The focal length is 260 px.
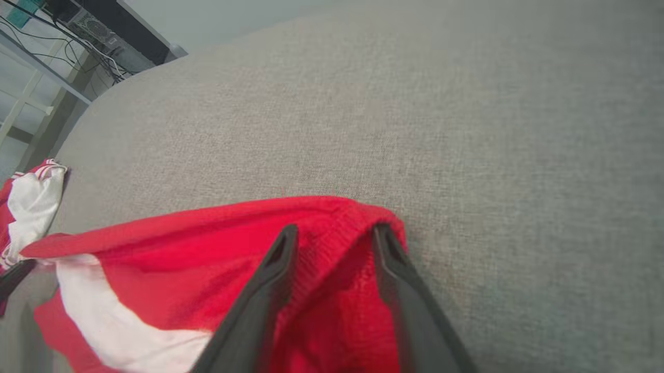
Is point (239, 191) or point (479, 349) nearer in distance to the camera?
point (479, 349)

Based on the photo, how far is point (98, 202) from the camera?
27.2 cm

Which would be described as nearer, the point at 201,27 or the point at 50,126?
the point at 201,27

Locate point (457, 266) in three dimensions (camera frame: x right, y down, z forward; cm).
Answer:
(5.4, 2.5, 10.9)

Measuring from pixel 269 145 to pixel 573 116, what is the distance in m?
0.169

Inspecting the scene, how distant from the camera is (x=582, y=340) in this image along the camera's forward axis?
8.6 centimetres

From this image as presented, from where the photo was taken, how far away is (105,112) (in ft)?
1.270

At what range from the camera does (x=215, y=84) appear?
0.256m

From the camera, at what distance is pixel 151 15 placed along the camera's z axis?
0.621 metres

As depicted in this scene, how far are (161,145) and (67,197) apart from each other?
0.635ft

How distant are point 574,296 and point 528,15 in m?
0.155

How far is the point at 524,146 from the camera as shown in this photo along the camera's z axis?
11.5 centimetres

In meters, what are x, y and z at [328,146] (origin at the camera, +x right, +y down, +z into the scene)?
(-0.002, -0.038, 0.159)

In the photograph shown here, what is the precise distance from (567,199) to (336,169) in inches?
4.22

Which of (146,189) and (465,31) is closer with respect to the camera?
(465,31)

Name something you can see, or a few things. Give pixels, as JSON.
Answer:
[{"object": "waistband", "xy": [332, 248]}]

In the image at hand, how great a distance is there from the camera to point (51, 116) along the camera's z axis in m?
1.314

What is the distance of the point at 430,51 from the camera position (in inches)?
6.23
